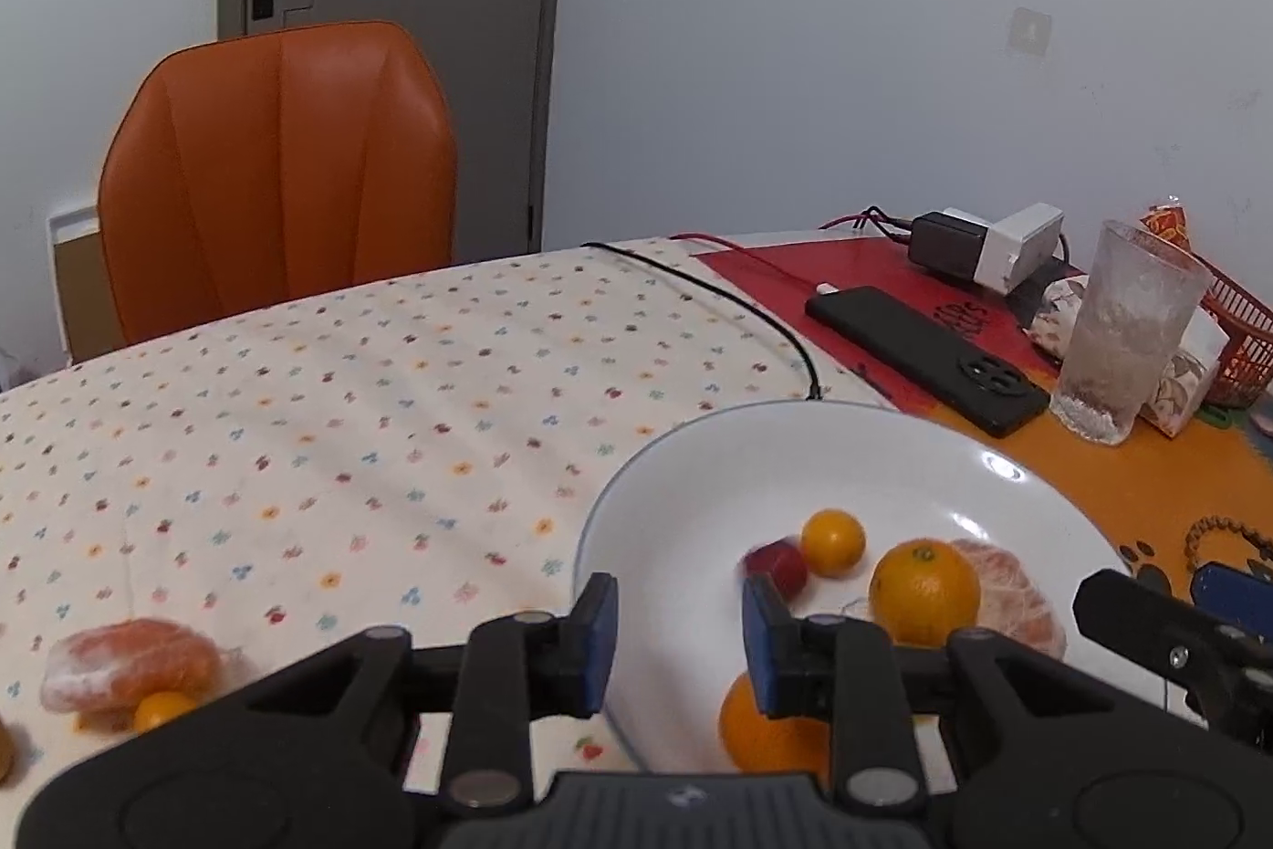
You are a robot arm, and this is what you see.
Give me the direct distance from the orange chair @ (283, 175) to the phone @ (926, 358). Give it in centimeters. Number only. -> 79.6
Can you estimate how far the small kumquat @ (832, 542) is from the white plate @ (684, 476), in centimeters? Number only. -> 6.0
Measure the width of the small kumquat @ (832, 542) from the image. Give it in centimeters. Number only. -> 2.5
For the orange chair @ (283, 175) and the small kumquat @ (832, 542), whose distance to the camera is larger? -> orange chair
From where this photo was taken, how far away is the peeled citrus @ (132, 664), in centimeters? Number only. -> 14.4
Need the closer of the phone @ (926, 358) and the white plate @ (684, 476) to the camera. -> white plate
